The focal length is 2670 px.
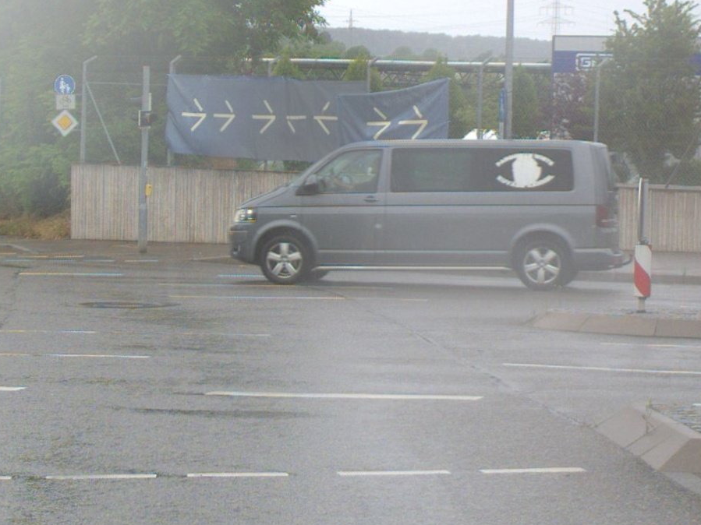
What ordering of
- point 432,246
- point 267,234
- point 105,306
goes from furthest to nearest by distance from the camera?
point 267,234, point 432,246, point 105,306

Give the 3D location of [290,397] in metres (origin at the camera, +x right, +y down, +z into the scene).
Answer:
(-0.39, 0.87, 17.39)

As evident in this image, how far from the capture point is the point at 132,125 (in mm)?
54548

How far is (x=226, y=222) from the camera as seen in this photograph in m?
50.3

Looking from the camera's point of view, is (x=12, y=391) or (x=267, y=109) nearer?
(x=12, y=391)

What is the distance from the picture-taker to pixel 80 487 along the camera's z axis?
1261 centimetres

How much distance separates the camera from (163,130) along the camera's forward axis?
179 ft

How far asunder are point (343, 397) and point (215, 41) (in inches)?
1434

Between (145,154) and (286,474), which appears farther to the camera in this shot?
(145,154)

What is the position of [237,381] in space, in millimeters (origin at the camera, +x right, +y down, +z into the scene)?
(-805, 838, 19011)

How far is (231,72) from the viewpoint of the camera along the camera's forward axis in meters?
56.0

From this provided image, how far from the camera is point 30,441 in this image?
14.6 m

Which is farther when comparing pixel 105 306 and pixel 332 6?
pixel 332 6

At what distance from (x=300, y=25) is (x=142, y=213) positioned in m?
5.60

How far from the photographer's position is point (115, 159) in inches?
2153

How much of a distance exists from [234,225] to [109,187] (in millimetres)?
3499

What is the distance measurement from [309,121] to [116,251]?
4.43m

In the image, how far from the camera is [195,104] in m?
50.7

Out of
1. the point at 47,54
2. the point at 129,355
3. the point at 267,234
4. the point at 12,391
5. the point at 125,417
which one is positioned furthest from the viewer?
the point at 47,54

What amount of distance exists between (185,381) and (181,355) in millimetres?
2544

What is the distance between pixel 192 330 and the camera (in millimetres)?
24633

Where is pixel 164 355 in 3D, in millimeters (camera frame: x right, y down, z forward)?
(-1491, 737, 21335)

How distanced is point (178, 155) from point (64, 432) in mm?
40074
